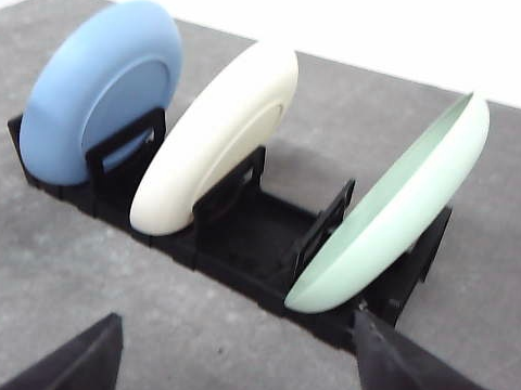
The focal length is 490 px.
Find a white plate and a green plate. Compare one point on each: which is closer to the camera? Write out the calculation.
White plate: at (219, 137), depth ≈ 33.7 cm
Green plate: at (392, 207), depth ≈ 26.5 cm
Depths: 26.5 < 33.7
Closer: green plate
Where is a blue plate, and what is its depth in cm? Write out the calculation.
Position in the image: (100, 87)
Opposite edges: (22, 160), (173, 20)
Apparent span = √((173 − 22)² + (160 − 20)²) = 206 px
Real span ≈ 18.1 cm
Distance = focal length × real span ÷ apparent span = 490 × 18.1 ÷ 206 = 43.1 cm
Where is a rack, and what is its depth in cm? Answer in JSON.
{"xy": [251, 238], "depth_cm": 46.5}
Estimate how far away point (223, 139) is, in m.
0.341
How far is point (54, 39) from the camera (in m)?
0.809
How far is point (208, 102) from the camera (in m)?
0.322
